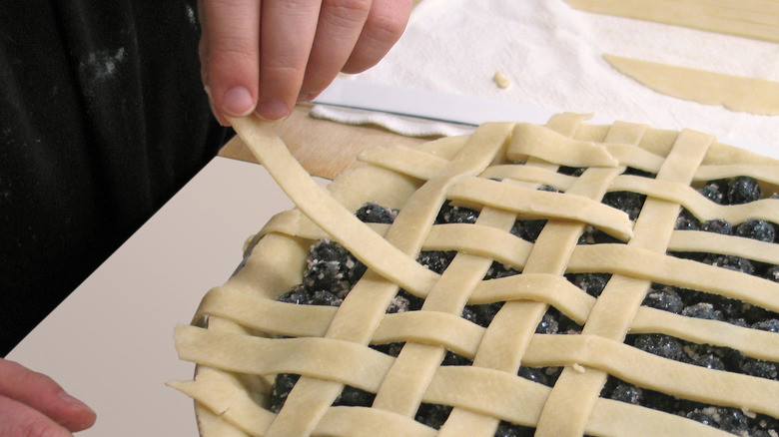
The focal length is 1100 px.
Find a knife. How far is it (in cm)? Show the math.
Location: (428, 104)
Edges: (321, 94), (558, 112)
Size in pixels = √((558 - 321)² + (112 - 94)²) = 238 px
Physical size ≈ 13.0 cm
Distance from the camera = focal length · physical size / size in pixels = 1100 · 13.0 / 238 = 60.1 cm
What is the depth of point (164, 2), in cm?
54.3
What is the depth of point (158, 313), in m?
0.477
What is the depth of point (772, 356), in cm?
37.9
